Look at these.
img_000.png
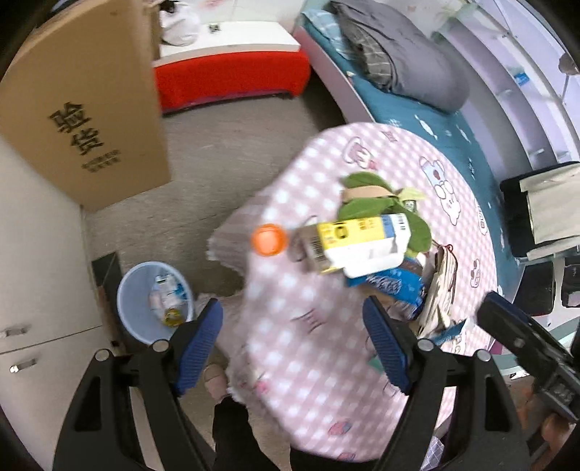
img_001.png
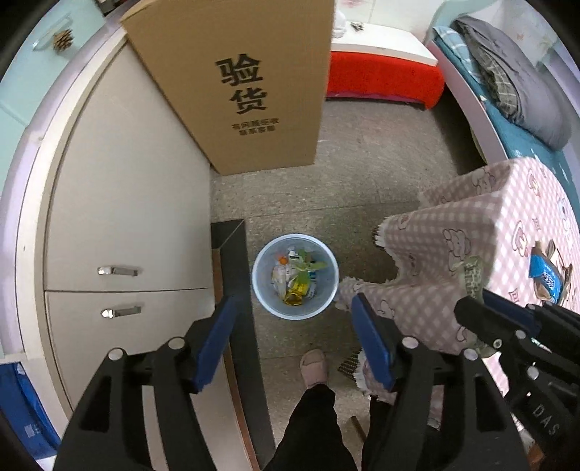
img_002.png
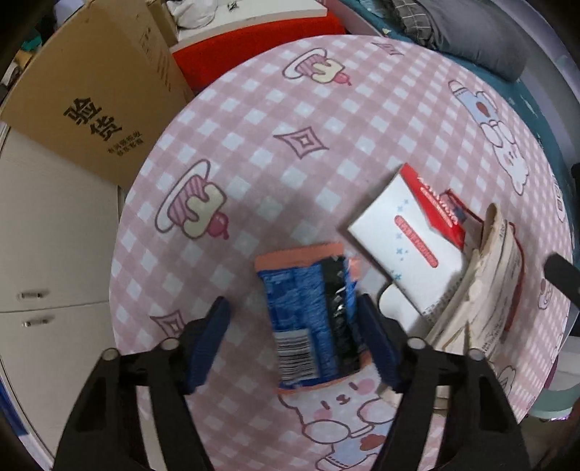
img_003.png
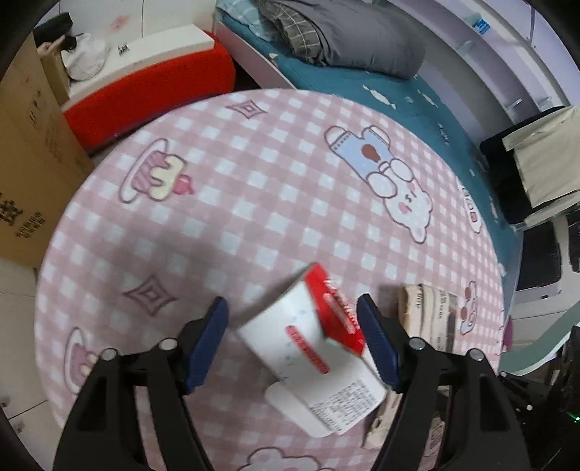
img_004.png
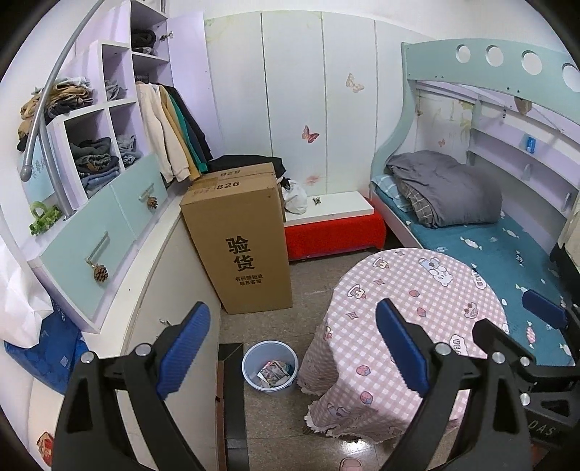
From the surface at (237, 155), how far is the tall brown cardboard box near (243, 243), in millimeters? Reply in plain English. The surface at (237, 155) and the tall brown cardboard box near (243, 243) sit about 702 millimeters from each other.
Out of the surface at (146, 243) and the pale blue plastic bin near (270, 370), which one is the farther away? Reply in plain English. Of the surface at (146, 243) and the pale blue plastic bin near (270, 370), the more remote from the camera is the pale blue plastic bin near (270, 370).
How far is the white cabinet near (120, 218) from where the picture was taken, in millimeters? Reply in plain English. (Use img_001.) Looking through the camera, the white cabinet near (120, 218) is about 327 millimeters away.
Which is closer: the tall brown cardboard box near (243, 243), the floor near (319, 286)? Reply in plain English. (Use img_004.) Of the tall brown cardboard box near (243, 243) and the floor near (319, 286), the camera is closer to the tall brown cardboard box.
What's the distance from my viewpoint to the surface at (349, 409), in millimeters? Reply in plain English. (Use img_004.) From the look of it, the surface at (349, 409) is 386 millimeters from the camera.
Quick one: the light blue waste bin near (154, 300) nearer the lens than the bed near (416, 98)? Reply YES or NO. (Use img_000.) YES
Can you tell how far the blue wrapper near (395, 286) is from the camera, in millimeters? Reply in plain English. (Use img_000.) The blue wrapper near (395, 286) is at a depth of 210 millimeters.
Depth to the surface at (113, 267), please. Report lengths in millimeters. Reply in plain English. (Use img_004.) The camera's distance to the surface at (113, 267) comes out to 537 millimeters.
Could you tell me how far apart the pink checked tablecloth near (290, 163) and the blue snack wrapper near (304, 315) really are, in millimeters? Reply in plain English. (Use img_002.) The 3D distance between the pink checked tablecloth near (290, 163) and the blue snack wrapper near (304, 315) comes to 86 millimeters.
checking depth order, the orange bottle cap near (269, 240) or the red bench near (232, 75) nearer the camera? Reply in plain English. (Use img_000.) Between the orange bottle cap near (269, 240) and the red bench near (232, 75), the one closer to the camera is the orange bottle cap.
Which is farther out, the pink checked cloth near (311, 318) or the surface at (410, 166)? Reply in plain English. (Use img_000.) For the pink checked cloth near (311, 318) versus the surface at (410, 166), the deeper object is the surface at (410, 166).
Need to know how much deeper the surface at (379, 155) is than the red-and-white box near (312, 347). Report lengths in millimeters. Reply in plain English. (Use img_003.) Behind the red-and-white box near (312, 347), at a greater camera distance, sits the surface at (379, 155), by 83 millimeters.
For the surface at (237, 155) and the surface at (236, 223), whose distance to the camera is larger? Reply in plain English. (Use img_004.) Comparing how far the surface at (237, 155) and the surface at (236, 223) are from the camera, the farther is the surface at (237, 155).
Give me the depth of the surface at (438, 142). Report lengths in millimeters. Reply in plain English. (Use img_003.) Relative to the camera, the surface at (438, 142) sits at a depth of 785 millimeters.
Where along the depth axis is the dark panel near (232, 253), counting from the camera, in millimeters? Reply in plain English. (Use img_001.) Relative to the camera, the dark panel near (232, 253) sits at a depth of 893 millimeters.
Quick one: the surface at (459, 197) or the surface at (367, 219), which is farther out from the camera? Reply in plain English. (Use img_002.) In terms of distance to the camera, between the surface at (367, 219) and the surface at (459, 197) the larger belongs to the surface at (459, 197).
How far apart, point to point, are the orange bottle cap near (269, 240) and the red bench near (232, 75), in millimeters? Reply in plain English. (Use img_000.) The red bench near (232, 75) lies at a distance from the orange bottle cap near (269, 240) of about 970 millimeters.
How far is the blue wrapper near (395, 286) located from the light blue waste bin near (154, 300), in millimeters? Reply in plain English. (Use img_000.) The segment joining the blue wrapper near (395, 286) and the light blue waste bin near (154, 300) has a length of 794 millimeters.
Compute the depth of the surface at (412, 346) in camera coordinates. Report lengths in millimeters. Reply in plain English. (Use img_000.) In camera coordinates, the surface at (412, 346) has a depth of 73 millimeters.
